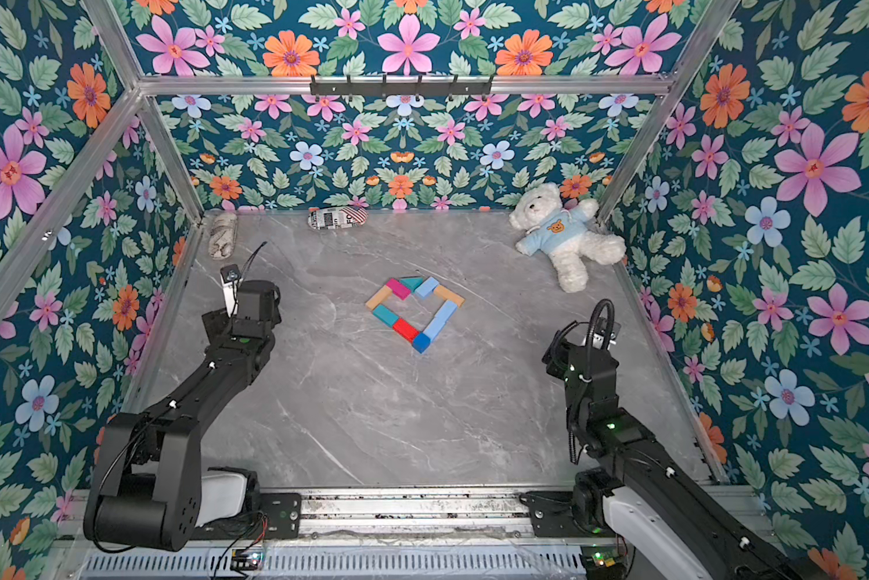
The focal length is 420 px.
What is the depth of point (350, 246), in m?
1.157
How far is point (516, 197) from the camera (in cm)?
122.4
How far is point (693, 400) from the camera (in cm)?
92.1
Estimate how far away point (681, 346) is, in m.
0.959
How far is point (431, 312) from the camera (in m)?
1.016
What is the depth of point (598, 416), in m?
0.647
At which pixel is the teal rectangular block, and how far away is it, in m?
(382, 312), 1.017 m
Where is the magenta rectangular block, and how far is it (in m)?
(399, 289), 1.050 m
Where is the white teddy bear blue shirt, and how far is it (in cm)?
(555, 228), 107.7 cm
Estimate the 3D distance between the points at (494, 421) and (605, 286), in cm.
47.1
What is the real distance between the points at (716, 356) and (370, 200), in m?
0.881
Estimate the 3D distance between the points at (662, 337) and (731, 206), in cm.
35.3
